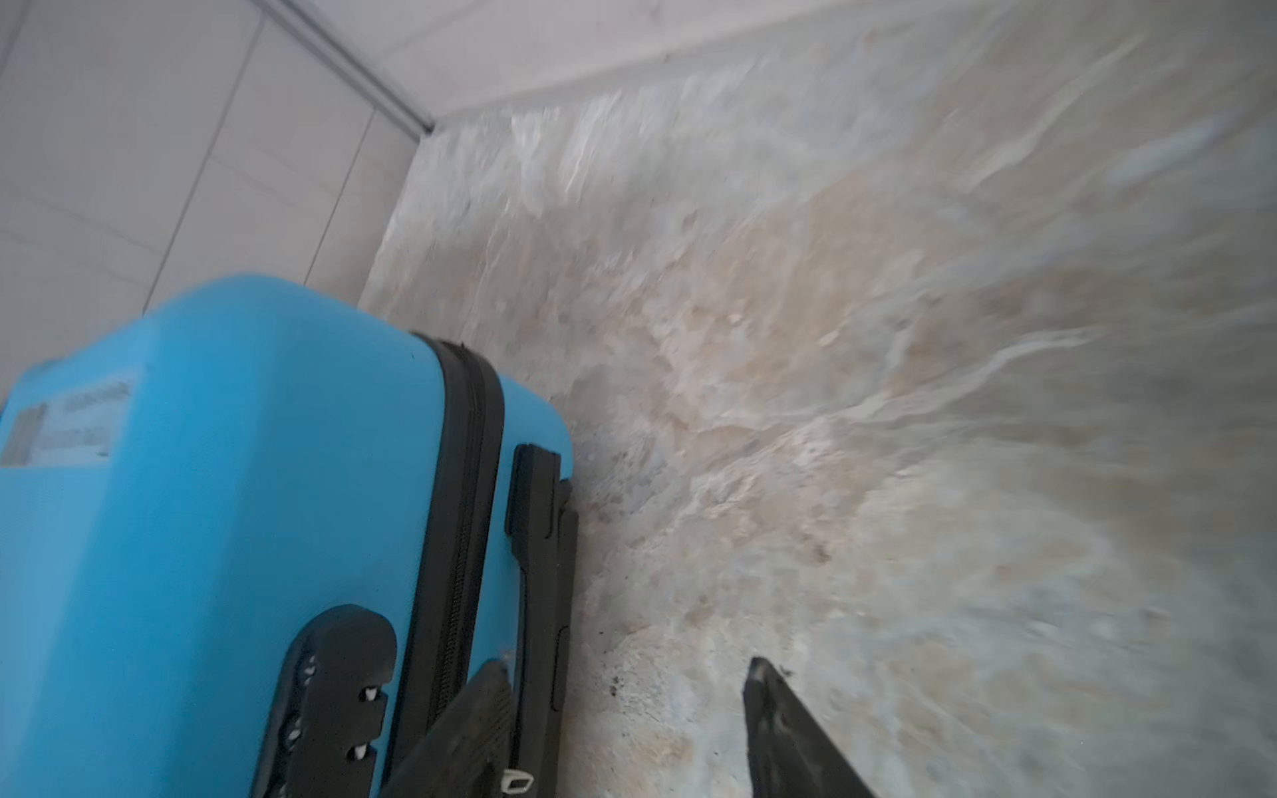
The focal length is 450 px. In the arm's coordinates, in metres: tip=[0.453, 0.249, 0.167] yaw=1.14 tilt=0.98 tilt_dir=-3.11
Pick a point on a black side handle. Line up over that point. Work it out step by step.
Black side handle: at (331, 690)
Spot straight below the gripper: (790, 642)
Offset right in the image ≈ -0.109 m
Offset up in the image ≈ -0.008 m
Image right, in the arm's axes = (cos(yaw), sin(yaw)) = (cos(1.14), sin(1.14)) = (0.418, 0.909)
Image up, in the arm's axes = (-sin(yaw), cos(yaw)) = (-0.909, 0.418)
Move = offset right · image right + offset up · image up = -0.109 · (0.418, 0.909) + (-0.008) · (-0.909, 0.418) = (-0.038, -0.102) m
Goal = tip + move = (0.453, 0.249) + (-0.038, -0.102) = (0.415, 0.147) m
Distance to move = √((-0.038)² + (-0.102)²) = 0.109 m
Lined up before the move (within 0.02 m)? 0.109 ≥ 0.02, so no
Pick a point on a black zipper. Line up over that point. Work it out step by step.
Black zipper: at (459, 525)
Spot straight below the gripper: (790, 642)
Offset right in the image ≈ -0.113 m
Offset up in the image ≈ 0.048 m
Image right, in the arm's axes = (cos(yaw), sin(yaw)) = (cos(1.14), sin(1.14)) = (0.418, 0.909)
Image up, in the arm's axes = (-sin(yaw), cos(yaw)) = (-0.909, 0.418)
Move = offset right · image right + offset up · image up = -0.113 · (0.418, 0.909) + 0.048 · (-0.909, 0.418) = (-0.091, -0.083) m
Goal = tip + move = (0.453, 0.249) + (-0.091, -0.083) = (0.362, 0.166) m
Distance to move = √((-0.091)² + (-0.083)²) = 0.123 m
Lined up before the move (within 0.02 m)? 0.123 ≥ 0.02, so no
